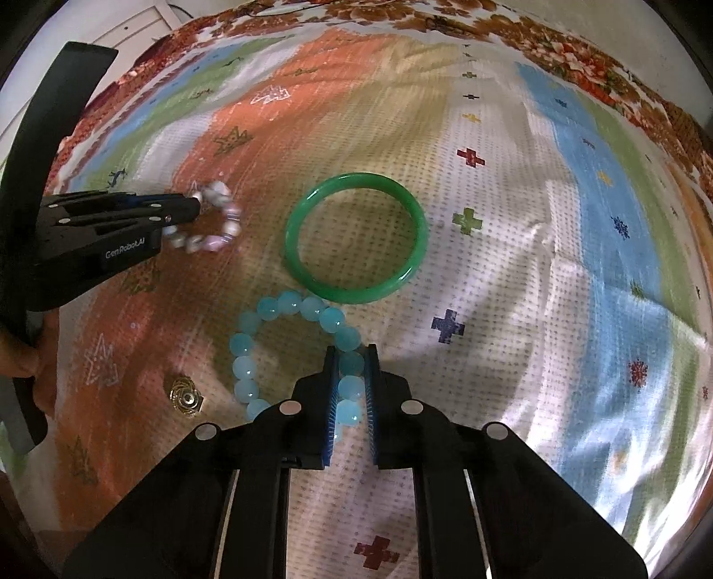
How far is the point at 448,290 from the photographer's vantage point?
12.4 centimetres

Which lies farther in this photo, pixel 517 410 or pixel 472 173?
pixel 472 173

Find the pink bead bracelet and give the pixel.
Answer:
(219,241)

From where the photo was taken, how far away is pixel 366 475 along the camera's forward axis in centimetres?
9.6

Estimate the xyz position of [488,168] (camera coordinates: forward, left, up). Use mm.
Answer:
(152, -87, 82)

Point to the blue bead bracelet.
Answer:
[268,339]

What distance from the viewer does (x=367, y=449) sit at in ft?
0.332

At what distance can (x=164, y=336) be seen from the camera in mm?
124

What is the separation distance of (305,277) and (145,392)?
0.113 meters

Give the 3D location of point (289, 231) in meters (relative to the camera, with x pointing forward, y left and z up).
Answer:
(0.138, 0.034, 0.032)

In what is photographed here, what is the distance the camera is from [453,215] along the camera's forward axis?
0.454 ft

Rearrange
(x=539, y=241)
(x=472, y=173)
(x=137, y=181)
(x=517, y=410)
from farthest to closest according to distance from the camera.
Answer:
(x=137, y=181) → (x=472, y=173) → (x=539, y=241) → (x=517, y=410)

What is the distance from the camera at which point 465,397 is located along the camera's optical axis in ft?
0.348

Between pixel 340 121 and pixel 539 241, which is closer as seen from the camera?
pixel 539 241

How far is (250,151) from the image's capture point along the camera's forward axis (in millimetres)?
178

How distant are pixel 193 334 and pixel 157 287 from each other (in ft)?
0.155

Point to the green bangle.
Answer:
(357, 238)

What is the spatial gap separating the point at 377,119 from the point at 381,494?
9.35 inches

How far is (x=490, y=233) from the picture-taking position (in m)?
0.133

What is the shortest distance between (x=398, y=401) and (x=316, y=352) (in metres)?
0.047
